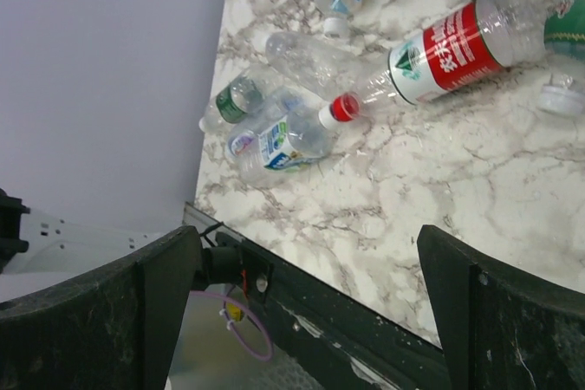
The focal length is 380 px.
(1) please estimate depth for the white cap at (562, 101)
Options: 3.3 inches | 5.8 inches | 10.2 inches
Solution: 10.2 inches
(2) Sideways adjustment for the white cap at (562, 101)?
Options: left 6.9 inches | right 6.9 inches
Solution: right 6.9 inches
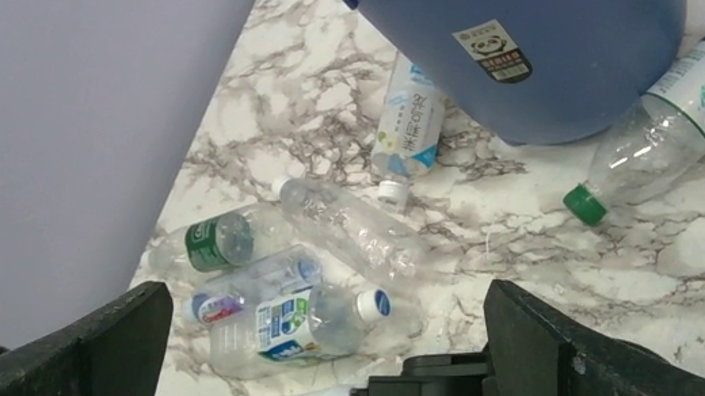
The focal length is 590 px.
(3) please estimate depth for the white-capped bottle at (301, 330)
Options: 21.5 inches | 6.6 inches | 11.9 inches
Solution: 21.5 inches
(4) Sideways adjustment for the white-capped bottle at (301, 330)?
Options: left 1.5 inches | right 1.5 inches
Solution: left 1.5 inches
